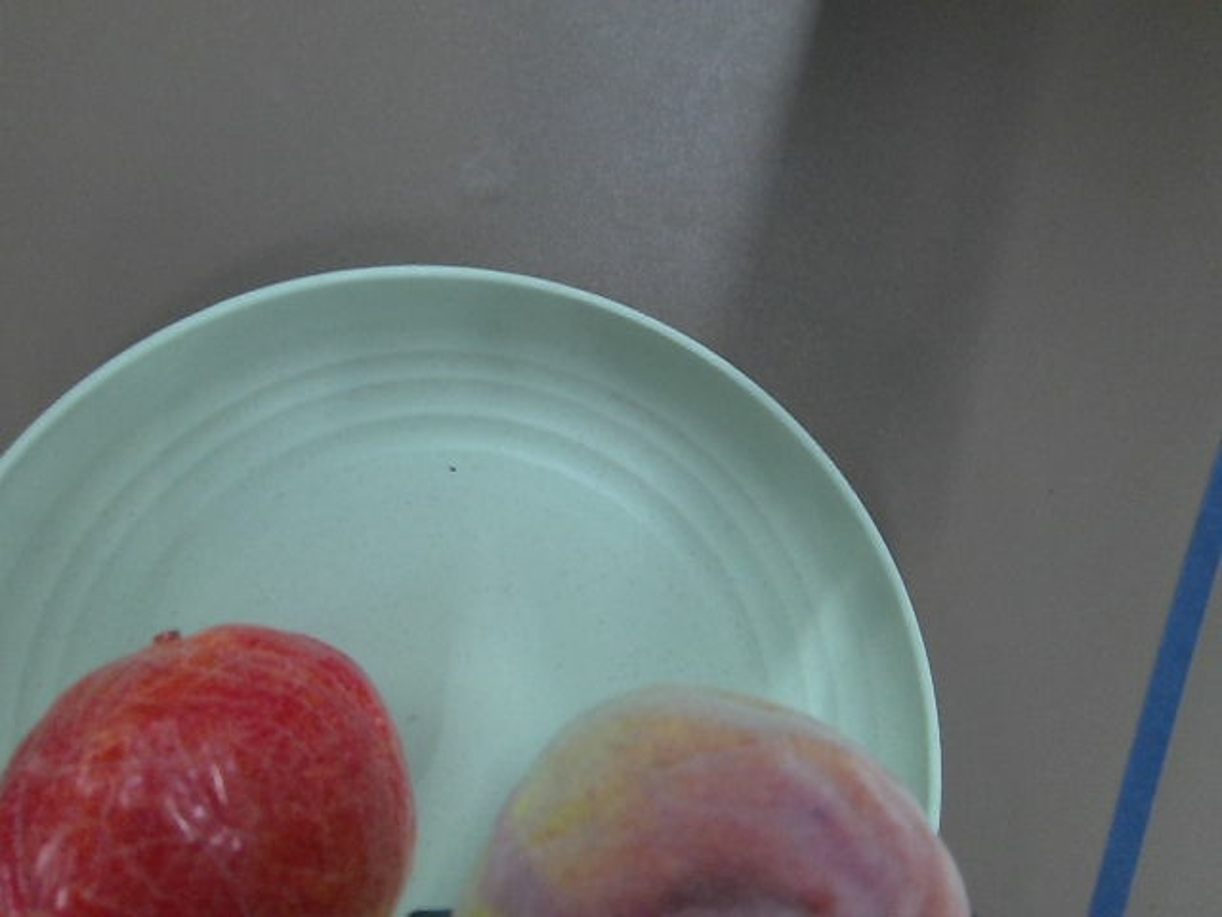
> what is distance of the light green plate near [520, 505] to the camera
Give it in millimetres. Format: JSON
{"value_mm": 219}
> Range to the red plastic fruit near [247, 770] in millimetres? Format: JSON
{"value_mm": 151}
